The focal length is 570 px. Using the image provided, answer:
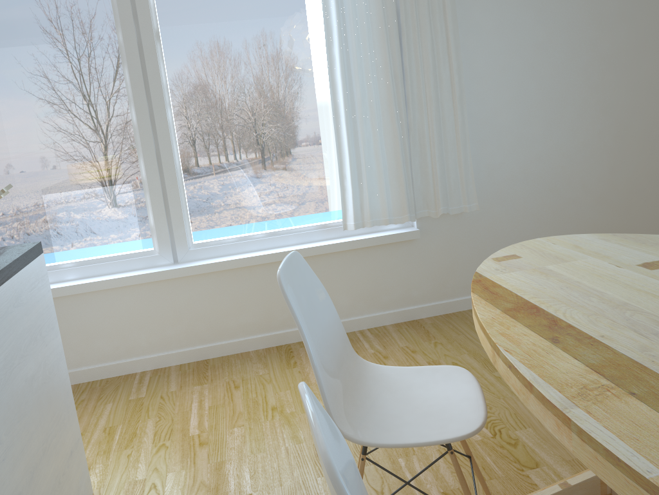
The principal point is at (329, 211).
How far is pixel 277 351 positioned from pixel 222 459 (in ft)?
3.17

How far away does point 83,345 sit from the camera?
3.01 metres

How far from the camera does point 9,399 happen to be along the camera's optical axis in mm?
1481

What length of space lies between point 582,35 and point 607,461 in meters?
3.01

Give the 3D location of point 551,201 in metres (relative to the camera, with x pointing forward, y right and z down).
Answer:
(3.44, 1.34, -0.06)

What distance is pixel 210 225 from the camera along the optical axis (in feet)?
10.3

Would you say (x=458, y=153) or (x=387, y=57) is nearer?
(x=387, y=57)

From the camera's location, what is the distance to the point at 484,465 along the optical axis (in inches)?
78.2

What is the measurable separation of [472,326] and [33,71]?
2.66 m

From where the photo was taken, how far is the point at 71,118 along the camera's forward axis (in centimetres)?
291

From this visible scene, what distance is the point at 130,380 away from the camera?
2987 millimetres

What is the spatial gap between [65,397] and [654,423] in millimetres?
1771

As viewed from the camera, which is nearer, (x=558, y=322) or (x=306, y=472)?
(x=558, y=322)

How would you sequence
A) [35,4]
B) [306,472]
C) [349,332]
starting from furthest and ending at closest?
[349,332]
[35,4]
[306,472]

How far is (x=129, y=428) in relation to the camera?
98.8 inches

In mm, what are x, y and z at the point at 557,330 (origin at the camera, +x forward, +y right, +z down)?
(1297, 519, 270)

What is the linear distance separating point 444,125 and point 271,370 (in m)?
1.61

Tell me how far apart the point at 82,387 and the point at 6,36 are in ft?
5.93

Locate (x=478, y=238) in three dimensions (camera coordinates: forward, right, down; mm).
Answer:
(3381, 884, 158)

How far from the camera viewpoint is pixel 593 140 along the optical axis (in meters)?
3.44

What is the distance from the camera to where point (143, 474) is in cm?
216

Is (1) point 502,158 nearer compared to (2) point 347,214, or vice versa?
(2) point 347,214

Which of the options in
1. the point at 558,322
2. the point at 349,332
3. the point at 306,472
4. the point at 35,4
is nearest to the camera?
the point at 558,322
